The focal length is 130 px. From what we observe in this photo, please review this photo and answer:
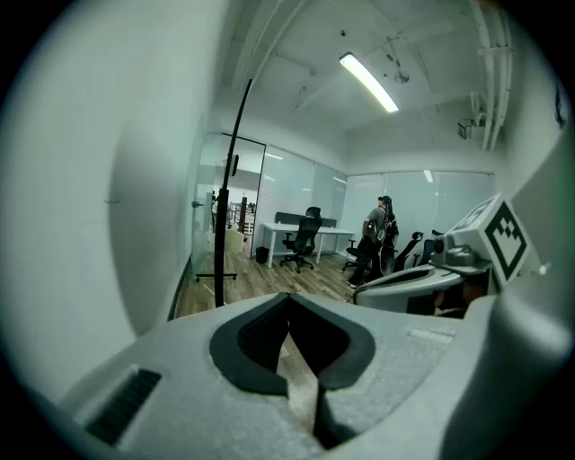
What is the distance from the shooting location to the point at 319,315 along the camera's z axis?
0.224 feet

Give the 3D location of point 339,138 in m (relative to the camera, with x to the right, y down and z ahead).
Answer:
(1.445, -2.548, 3.309)

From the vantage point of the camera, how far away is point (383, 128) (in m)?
2.597

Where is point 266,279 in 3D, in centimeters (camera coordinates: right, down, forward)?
(-34.6, 81.9, 206.0)

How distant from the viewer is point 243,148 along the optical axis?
2.571 meters

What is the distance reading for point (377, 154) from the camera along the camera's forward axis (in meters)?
2.834

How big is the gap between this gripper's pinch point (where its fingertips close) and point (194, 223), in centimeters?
180.7

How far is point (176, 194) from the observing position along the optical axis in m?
1.146

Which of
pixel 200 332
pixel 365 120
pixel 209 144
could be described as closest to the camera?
pixel 200 332

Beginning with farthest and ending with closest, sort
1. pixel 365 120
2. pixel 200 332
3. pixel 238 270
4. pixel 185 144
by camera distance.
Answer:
pixel 365 120, pixel 238 270, pixel 185 144, pixel 200 332

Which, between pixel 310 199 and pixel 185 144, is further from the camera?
pixel 310 199

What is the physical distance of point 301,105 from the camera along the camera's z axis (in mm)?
2489

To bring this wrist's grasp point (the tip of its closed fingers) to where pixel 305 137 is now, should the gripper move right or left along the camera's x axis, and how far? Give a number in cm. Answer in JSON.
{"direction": "right", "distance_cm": 39.2}

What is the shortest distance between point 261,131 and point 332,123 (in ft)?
6.959

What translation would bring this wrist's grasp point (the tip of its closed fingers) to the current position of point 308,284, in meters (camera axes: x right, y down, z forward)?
(0.323, 0.856, 1.983)

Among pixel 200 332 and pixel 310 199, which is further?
pixel 310 199

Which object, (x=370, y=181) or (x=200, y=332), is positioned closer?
(x=200, y=332)

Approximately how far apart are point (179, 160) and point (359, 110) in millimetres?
3871

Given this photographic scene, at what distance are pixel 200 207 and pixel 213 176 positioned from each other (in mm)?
711

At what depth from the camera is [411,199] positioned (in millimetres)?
2244

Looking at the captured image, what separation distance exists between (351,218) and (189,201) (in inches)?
145.56

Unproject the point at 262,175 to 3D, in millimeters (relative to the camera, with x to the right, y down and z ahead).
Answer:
(-513, -1069, 2613)

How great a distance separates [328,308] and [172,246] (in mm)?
1635

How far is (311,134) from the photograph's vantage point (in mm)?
2919

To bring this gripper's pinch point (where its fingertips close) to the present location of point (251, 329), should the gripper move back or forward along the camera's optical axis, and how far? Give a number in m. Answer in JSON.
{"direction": "back", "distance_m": 0.046}

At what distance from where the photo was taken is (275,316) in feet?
0.274

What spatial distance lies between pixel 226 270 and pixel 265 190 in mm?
1694
